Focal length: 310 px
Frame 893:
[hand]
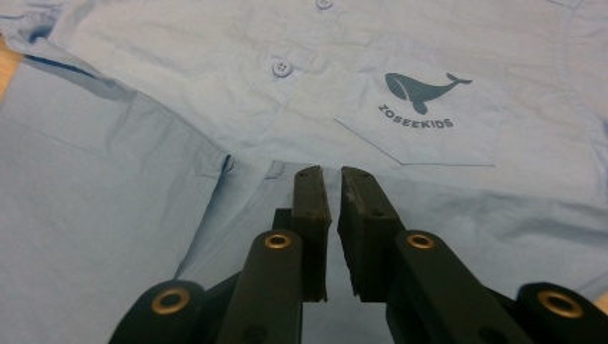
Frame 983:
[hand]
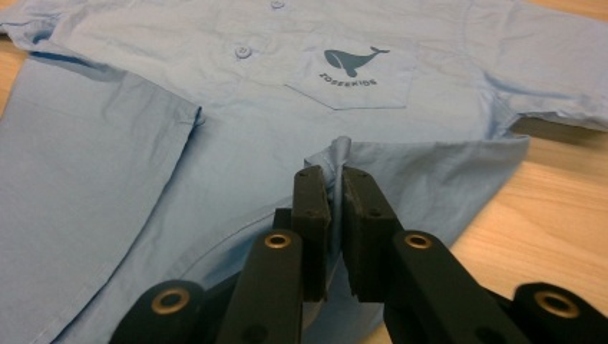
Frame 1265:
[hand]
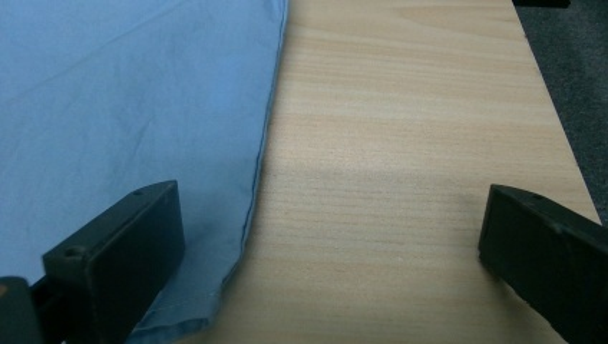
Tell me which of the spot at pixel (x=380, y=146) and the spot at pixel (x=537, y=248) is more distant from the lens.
the spot at pixel (x=380, y=146)
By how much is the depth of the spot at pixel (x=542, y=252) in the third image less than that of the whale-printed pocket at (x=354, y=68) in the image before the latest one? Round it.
17 centimetres
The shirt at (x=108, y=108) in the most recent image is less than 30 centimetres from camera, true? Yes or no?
yes
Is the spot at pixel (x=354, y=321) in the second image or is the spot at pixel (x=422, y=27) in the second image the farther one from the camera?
the spot at pixel (x=422, y=27) in the second image
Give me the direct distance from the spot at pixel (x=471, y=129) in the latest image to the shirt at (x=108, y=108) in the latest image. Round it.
14 centimetres
